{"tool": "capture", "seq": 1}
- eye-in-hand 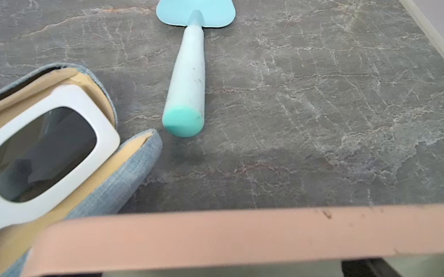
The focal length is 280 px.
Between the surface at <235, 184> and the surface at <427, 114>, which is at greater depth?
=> surface at <427, 114>
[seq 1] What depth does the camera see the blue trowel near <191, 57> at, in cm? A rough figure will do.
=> 20
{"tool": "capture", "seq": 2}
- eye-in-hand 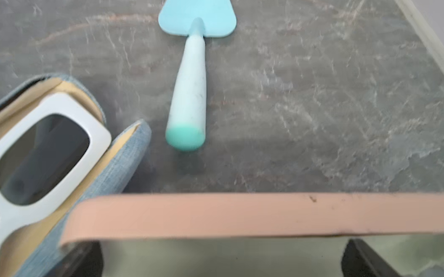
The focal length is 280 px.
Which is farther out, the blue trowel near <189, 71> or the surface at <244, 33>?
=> surface at <244, 33>
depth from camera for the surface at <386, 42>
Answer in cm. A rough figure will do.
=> 28
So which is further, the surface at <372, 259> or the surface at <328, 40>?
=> surface at <328, 40>
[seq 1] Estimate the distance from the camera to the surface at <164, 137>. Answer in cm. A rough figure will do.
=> 20
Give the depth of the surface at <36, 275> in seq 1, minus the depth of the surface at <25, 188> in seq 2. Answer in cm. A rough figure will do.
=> -9
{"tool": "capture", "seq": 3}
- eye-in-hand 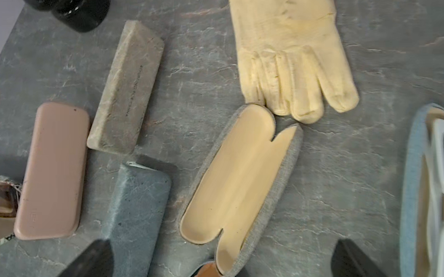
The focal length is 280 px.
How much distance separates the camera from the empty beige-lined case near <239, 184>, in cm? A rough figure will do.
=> 34
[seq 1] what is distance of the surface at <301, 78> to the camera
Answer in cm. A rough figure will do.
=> 23
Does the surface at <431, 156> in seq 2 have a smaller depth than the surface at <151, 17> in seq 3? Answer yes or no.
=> Yes.
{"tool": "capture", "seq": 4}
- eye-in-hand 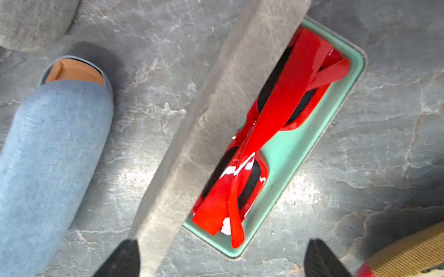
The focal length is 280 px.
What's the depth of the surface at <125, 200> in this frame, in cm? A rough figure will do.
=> 24
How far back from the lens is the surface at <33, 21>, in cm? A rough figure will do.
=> 17
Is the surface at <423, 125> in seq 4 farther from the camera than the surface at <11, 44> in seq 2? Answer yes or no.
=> No.
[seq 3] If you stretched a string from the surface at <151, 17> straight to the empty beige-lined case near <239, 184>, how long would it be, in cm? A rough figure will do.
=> 29
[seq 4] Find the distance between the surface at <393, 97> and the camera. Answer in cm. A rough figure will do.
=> 18
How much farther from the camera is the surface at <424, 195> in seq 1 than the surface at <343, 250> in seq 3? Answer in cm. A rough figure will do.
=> 9
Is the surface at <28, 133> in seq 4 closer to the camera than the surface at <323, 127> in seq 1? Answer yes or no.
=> Yes.
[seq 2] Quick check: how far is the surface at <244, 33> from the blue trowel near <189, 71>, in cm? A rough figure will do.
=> 9
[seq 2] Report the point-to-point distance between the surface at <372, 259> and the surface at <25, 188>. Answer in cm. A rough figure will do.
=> 17
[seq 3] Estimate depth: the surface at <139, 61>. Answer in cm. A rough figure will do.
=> 36
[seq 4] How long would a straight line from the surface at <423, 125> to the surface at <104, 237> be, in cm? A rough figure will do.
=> 26
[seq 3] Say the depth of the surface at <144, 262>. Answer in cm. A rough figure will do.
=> 34
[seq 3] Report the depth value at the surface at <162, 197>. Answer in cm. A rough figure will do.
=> 34
